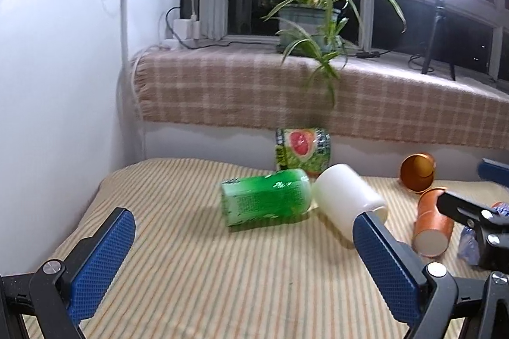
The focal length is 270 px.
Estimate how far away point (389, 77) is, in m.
0.43
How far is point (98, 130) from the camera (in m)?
0.44
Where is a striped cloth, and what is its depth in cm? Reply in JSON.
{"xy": [273, 320], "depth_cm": 21.1}
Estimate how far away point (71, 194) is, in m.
0.37
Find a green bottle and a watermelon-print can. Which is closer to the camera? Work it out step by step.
Green bottle: at (279, 194), depth: about 33.3 cm
Watermelon-print can: at (306, 149), depth: about 43.7 cm
Compare the depths: 33.3 < 43.7
Closer: green bottle
